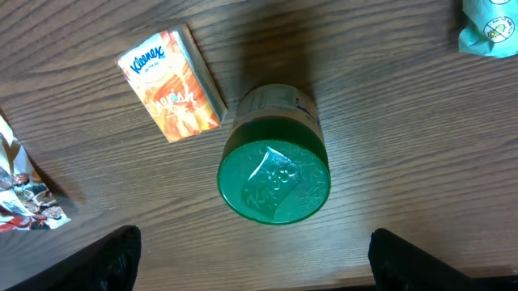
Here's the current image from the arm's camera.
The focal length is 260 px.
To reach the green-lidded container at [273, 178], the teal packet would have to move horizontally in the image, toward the left.
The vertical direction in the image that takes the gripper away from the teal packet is down.
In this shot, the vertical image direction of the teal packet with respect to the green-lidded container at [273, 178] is up.
